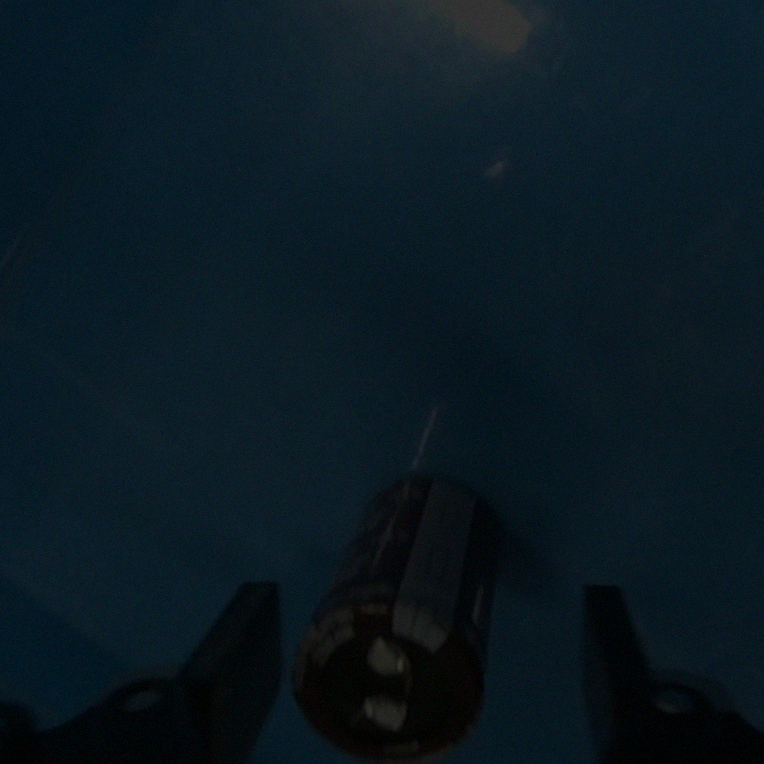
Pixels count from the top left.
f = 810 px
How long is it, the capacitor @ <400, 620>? 0.053 m, roughly.
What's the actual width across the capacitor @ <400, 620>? I'd put it at 0.028 m.
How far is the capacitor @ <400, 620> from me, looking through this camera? Roughly 0.126 m.
